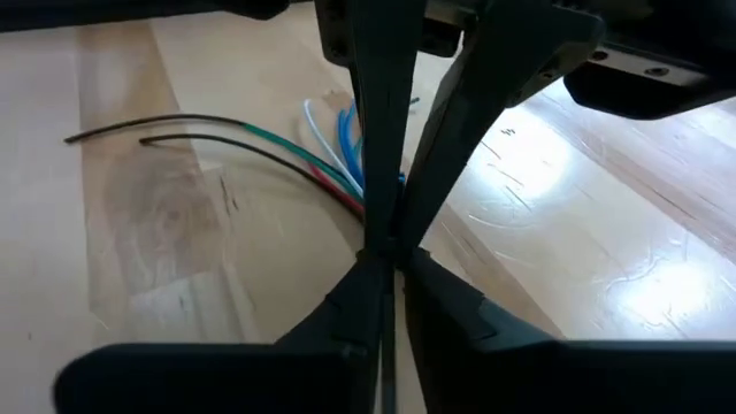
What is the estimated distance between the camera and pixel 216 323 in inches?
4.70

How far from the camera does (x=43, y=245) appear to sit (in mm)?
133

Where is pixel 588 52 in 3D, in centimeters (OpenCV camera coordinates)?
(6.1, -4.3, 10.2)

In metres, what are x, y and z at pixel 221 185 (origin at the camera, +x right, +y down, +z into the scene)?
(-0.063, -0.009, 0.160)

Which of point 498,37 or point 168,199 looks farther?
point 168,199

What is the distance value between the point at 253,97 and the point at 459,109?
0.472 ft

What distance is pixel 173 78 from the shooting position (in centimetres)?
21.4

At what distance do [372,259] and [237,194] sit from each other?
0.084 m

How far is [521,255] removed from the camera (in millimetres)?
149

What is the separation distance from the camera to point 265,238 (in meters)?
0.144

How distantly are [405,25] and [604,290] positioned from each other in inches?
4.78

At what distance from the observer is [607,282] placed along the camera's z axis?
144 millimetres

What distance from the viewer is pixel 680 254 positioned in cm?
15.7

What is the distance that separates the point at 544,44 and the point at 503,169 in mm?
93

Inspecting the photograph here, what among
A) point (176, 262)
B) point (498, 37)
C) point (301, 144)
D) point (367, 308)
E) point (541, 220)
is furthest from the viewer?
point (301, 144)

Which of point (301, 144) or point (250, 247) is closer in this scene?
point (250, 247)

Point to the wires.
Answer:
(351, 190)

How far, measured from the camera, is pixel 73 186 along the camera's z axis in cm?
15.2
